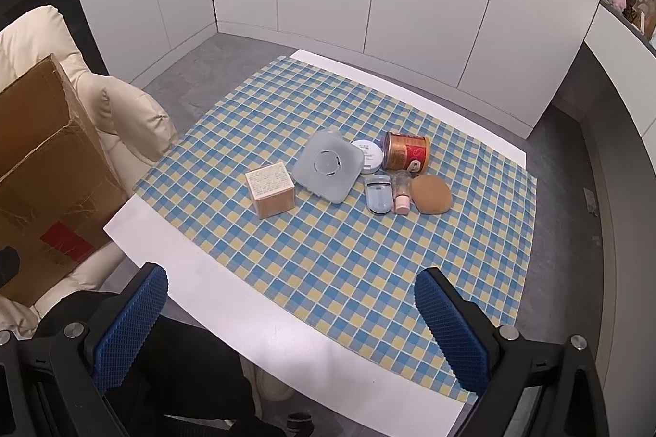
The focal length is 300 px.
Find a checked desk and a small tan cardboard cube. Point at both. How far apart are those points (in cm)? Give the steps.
Checked desk: pixel (334, 278), depth ≈ 33.4 cm
Small tan cardboard cube: pixel (270, 187), depth ≈ 34.8 cm
Difference across the image ≈ 13.2 cm
Depth difference = 34.8 − 33.4 = 1.4 cm
Distance = √(difference across the image² + depth difference²) = √(13.2² + 1.4²) = 13.3 cm
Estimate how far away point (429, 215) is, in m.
0.378
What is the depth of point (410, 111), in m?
0.498
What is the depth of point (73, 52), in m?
0.500
